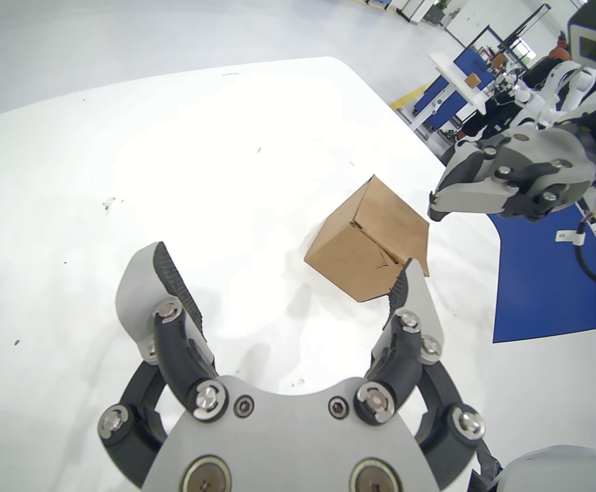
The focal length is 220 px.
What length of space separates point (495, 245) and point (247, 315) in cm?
58.1

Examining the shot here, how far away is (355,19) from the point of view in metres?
3.207

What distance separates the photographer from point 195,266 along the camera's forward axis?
191mm

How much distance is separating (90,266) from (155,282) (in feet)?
0.414

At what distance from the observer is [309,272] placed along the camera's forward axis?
23.8 cm

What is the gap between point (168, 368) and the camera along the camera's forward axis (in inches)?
2.48

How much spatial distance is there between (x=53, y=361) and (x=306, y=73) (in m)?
0.532

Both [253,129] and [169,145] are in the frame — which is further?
[253,129]

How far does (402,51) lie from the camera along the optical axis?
3.598 meters

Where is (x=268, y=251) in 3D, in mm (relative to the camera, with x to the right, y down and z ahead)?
(-22, 0, 228)

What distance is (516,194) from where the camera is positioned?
0.147 metres

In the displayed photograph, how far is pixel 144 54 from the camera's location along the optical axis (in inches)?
44.59

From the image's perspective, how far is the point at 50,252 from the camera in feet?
0.490

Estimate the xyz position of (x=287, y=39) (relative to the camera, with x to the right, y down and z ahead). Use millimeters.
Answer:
(-17, -1948, 1947)

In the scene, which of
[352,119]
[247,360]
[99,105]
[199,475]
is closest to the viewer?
[199,475]

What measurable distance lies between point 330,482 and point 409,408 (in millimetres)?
237

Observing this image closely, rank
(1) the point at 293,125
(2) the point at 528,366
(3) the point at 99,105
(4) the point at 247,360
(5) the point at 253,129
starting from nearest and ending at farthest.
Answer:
(4) the point at 247,360 → (3) the point at 99,105 → (5) the point at 253,129 → (1) the point at 293,125 → (2) the point at 528,366

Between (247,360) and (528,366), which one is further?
(528,366)

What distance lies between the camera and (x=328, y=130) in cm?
36.7

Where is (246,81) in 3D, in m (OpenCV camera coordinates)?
(-0.066, -0.256, 0.326)

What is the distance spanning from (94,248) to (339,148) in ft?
1.134

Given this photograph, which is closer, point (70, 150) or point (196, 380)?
point (196, 380)

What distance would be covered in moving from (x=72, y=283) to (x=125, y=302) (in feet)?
0.400
